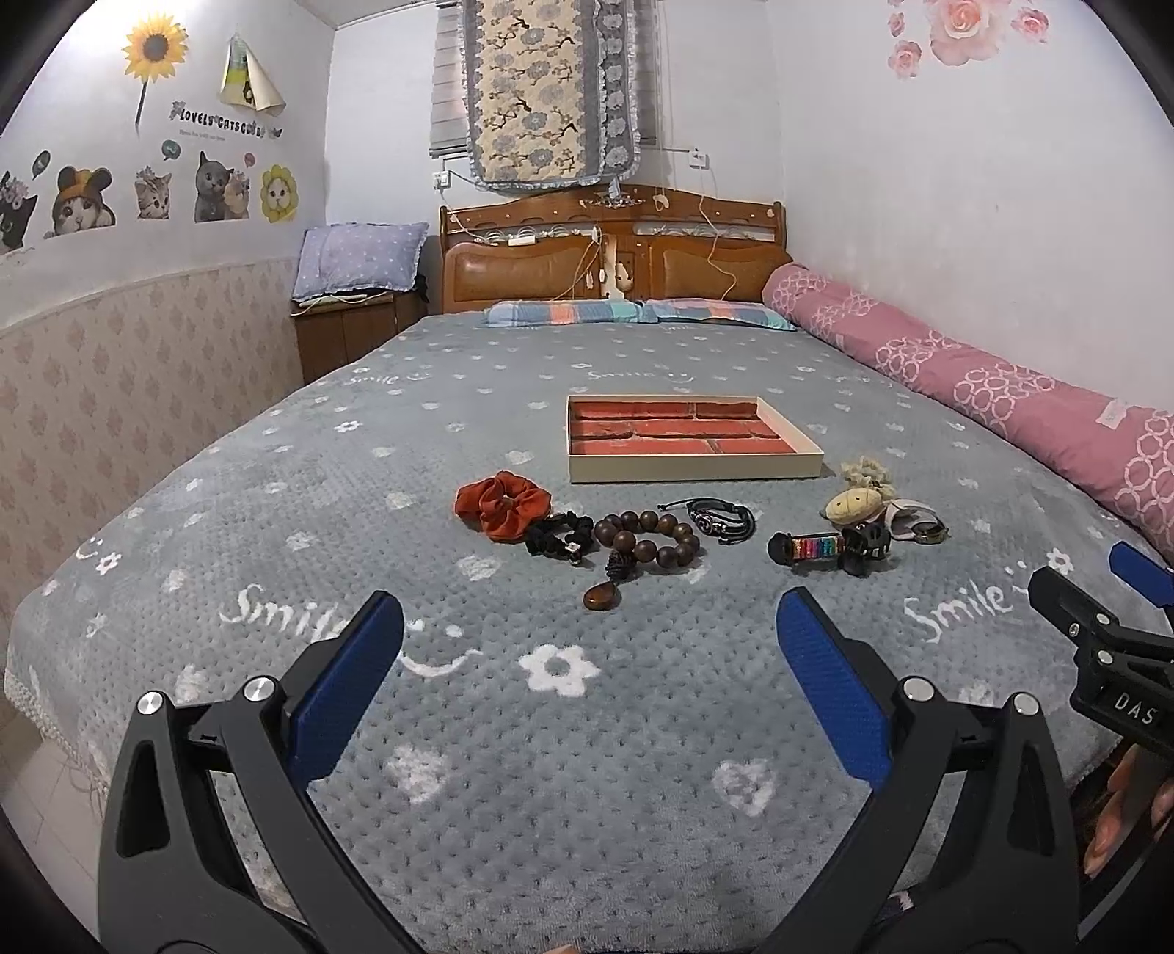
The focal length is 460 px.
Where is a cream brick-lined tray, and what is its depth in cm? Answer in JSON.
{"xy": [689, 470], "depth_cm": 52.9}
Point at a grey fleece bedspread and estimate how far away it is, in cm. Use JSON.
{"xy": [513, 772], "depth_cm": 21.0}
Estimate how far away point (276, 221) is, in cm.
155.1
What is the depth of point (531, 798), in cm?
19.6
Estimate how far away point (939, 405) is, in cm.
84.1
